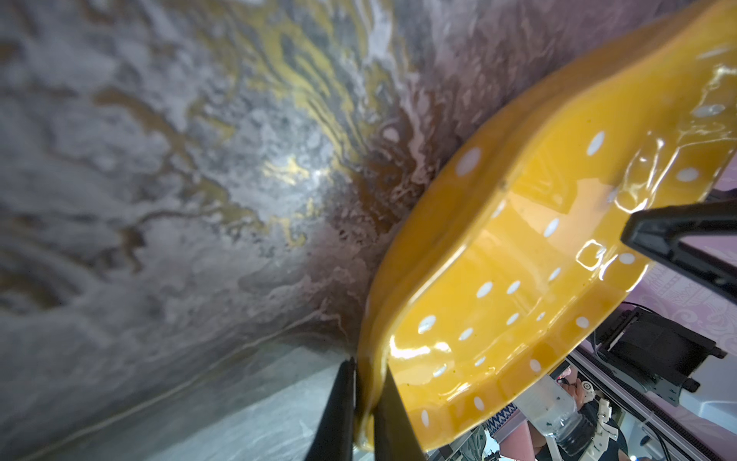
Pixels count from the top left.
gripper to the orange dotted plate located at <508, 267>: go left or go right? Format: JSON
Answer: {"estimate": "right"}
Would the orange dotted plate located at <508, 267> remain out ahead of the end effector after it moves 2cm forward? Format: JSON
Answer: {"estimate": true}
